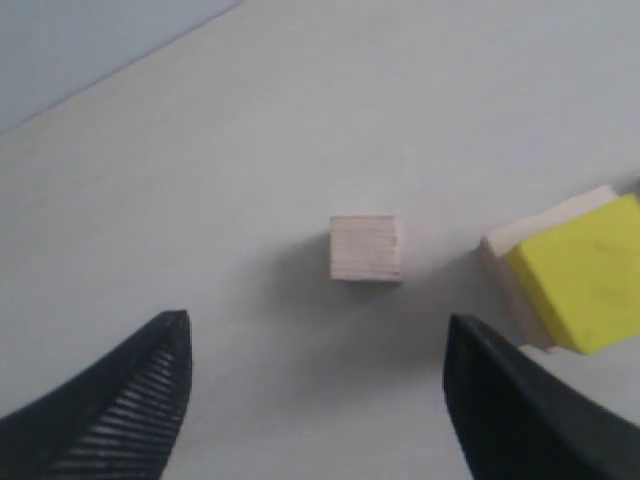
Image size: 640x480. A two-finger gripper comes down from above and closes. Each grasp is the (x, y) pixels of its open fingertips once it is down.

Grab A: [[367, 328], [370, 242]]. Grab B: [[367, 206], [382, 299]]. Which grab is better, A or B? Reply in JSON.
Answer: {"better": "B", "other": "finger_hits_object"}

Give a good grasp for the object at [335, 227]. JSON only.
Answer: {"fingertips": [[324, 252], [417, 251]]}

